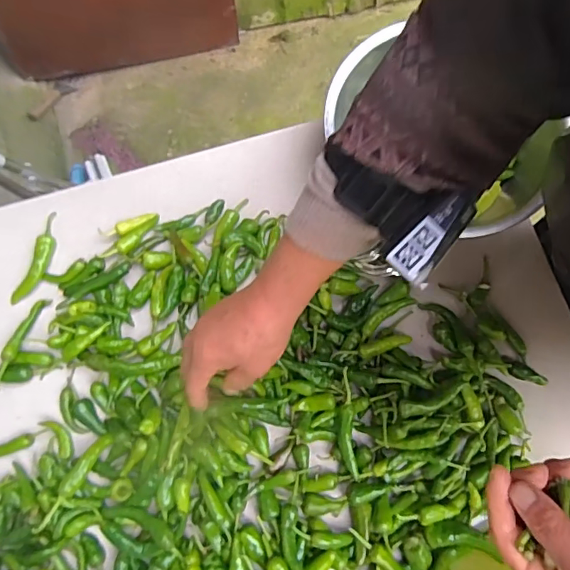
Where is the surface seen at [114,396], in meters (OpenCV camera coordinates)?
(-0.196, 0.128, 0.578)

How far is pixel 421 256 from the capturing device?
0.325 metres

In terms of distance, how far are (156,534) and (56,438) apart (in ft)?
0.523

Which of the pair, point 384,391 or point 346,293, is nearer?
point 384,391

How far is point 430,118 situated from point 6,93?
4.801 ft

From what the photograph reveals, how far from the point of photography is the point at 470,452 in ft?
1.739

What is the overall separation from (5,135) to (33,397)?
100.8 cm

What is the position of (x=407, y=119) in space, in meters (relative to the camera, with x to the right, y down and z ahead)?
(0.074, -0.100, 0.296)

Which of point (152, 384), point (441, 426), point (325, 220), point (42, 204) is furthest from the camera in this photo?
point (42, 204)

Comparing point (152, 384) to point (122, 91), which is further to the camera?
point (122, 91)

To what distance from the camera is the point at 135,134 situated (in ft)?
4.792

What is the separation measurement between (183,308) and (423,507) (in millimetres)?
345

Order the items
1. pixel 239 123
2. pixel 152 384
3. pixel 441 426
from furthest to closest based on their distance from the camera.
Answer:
pixel 239 123
pixel 152 384
pixel 441 426

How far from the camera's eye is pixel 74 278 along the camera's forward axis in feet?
2.030

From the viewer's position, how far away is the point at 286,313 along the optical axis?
390mm

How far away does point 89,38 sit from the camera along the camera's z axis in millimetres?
1437

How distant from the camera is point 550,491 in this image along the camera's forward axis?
1.031 feet

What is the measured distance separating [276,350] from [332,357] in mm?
161

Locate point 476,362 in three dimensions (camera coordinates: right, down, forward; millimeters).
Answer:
(215, 87, 550)

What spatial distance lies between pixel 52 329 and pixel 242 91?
106.6cm

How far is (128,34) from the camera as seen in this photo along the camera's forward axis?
1.449m

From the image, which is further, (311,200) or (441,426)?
(441,426)

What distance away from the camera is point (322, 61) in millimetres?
1499
